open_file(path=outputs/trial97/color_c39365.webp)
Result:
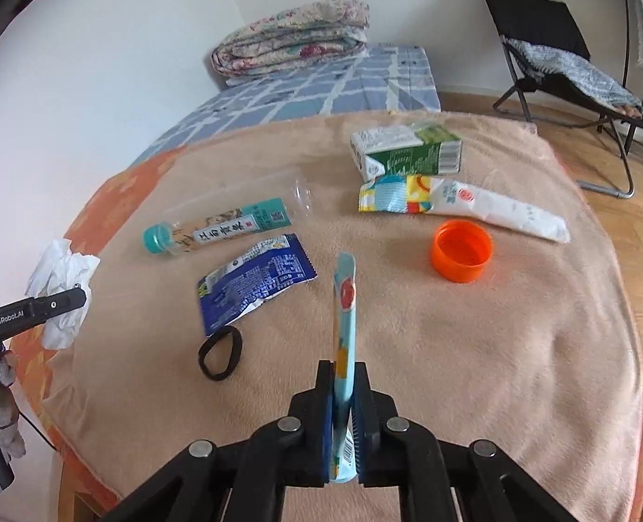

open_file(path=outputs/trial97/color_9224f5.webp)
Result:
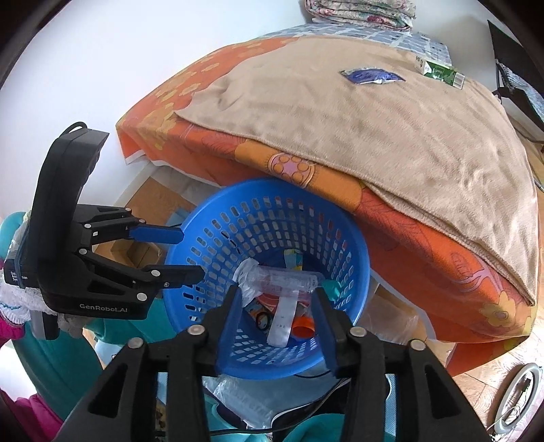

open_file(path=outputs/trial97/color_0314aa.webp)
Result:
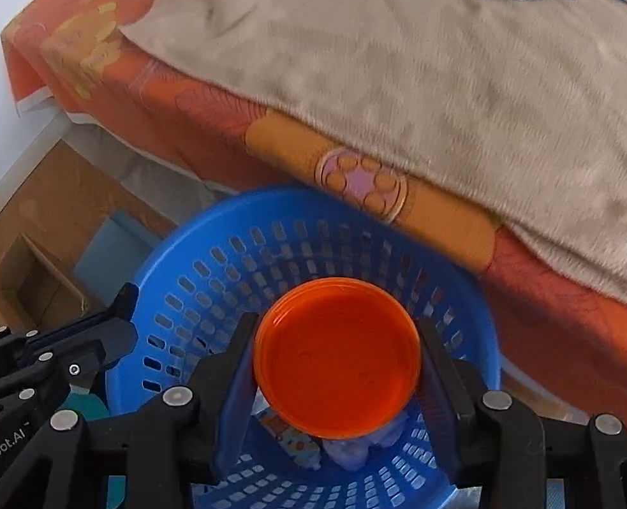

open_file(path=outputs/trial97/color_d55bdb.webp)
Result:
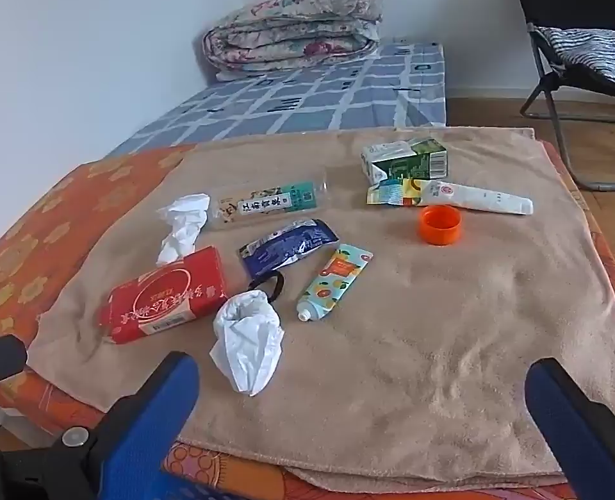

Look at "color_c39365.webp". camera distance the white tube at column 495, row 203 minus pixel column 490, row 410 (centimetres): 8
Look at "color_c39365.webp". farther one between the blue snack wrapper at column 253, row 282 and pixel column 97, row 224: pixel column 97, row 224
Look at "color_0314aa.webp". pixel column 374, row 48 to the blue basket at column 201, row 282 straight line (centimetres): 22
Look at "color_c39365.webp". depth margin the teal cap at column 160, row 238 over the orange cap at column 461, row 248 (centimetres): 7
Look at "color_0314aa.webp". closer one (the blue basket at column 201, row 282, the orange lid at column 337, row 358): orange lid
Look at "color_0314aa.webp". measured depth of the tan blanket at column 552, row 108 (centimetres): 20
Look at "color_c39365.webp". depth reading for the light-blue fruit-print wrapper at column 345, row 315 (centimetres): 9
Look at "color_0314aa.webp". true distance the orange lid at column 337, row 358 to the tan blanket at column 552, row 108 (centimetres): 21
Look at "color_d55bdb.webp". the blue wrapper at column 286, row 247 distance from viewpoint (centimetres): 42
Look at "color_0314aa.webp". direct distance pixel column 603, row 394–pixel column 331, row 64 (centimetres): 32
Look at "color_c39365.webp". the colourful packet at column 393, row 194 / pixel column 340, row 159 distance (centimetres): 11
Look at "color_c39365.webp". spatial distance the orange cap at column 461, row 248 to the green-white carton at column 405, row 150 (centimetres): 11
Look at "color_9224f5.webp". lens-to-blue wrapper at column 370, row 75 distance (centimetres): 24
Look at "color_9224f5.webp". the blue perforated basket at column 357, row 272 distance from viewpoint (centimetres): 21
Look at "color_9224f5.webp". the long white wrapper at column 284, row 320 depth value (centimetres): 37
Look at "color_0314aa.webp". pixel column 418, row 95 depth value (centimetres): 23
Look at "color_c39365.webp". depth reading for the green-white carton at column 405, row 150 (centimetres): 25
